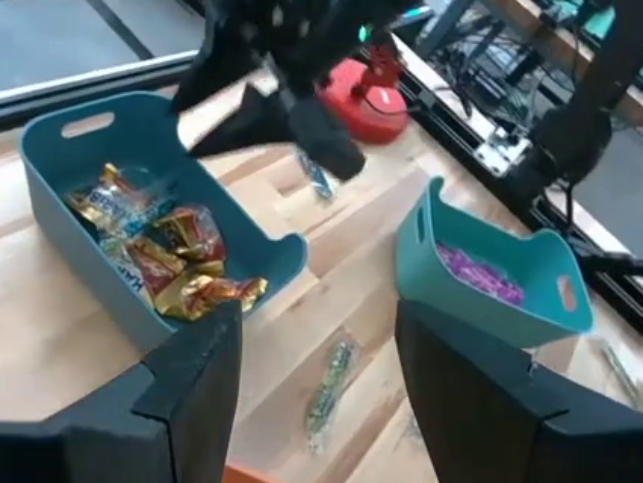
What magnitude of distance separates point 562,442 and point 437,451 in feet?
0.115

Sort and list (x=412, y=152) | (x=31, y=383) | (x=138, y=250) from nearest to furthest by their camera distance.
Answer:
(x=31, y=383) < (x=138, y=250) < (x=412, y=152)

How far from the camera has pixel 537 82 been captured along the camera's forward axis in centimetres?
295.9

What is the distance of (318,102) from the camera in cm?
26.8

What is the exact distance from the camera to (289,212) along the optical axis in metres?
0.522

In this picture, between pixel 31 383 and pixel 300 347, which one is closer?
pixel 31 383

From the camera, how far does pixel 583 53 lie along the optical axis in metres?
1.580

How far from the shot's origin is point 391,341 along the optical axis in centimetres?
48.9

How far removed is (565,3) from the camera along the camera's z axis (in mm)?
1657

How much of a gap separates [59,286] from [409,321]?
0.333 meters

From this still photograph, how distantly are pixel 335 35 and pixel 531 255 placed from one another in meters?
0.458

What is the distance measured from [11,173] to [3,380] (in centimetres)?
17.7

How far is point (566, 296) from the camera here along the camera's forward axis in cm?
58.2

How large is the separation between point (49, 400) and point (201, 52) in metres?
0.253

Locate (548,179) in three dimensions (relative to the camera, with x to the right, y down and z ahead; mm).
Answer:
(316, -87, 711)

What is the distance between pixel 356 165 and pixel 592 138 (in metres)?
0.473

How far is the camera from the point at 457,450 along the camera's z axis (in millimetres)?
82

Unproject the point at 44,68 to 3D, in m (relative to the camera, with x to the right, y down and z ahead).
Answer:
(-0.946, -0.590, 1.586)

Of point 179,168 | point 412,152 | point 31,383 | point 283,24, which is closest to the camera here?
point 283,24

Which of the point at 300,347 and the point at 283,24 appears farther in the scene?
the point at 300,347

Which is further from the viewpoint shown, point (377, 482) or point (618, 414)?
point (377, 482)

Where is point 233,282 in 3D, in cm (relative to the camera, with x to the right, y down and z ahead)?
(-7.5, 3.4, 40.9)

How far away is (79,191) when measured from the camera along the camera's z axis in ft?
1.300
